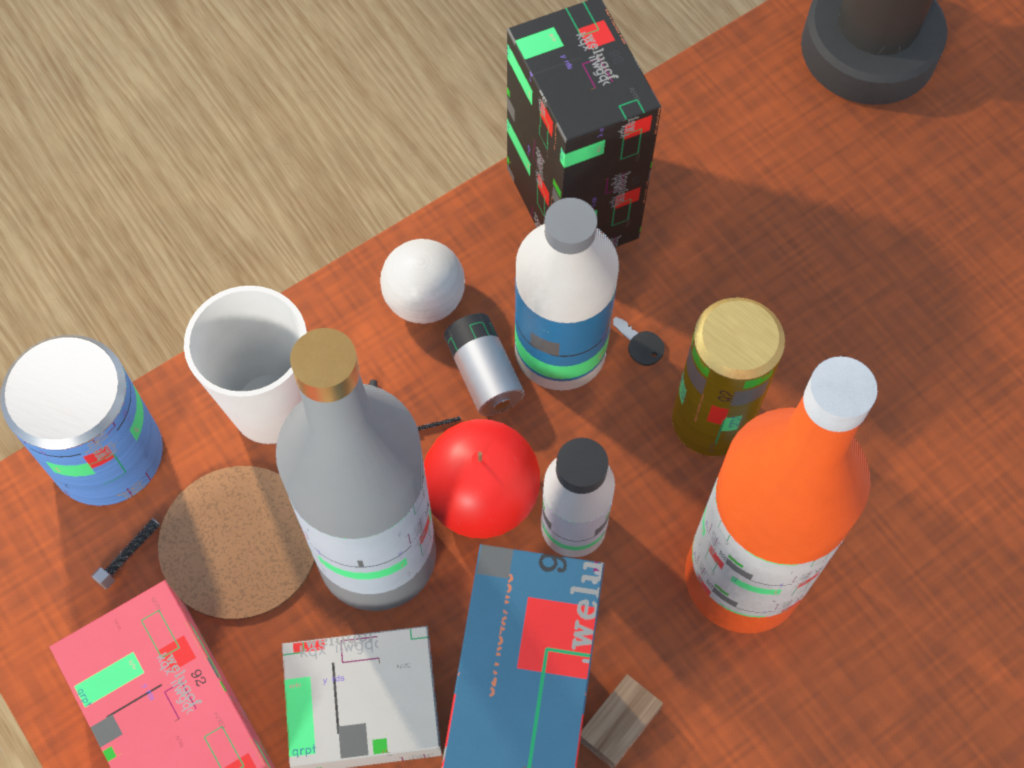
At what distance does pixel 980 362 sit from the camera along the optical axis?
1.00 meters

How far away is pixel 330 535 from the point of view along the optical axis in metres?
0.79

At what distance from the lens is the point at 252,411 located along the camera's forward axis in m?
0.90

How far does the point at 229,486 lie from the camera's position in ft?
3.13

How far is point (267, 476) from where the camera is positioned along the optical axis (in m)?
0.96

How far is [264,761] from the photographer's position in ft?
2.71

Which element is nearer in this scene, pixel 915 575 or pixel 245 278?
pixel 915 575

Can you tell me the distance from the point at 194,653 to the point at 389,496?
0.18 metres

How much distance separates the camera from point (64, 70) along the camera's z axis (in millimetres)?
1963

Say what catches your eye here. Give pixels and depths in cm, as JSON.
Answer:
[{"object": "cup", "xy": [247, 357], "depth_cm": 96.1}]

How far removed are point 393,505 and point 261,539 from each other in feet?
0.67

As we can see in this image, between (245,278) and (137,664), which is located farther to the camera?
(245,278)

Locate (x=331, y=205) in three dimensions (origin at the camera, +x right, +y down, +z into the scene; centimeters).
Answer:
(-23.2, -22.9, 188.1)

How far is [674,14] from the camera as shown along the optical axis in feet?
6.57

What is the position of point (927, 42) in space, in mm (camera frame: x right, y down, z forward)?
(300, -247, 1060)

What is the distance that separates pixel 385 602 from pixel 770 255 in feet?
1.20

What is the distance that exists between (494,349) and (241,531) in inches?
7.94

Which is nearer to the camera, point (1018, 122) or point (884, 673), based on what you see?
point (884, 673)
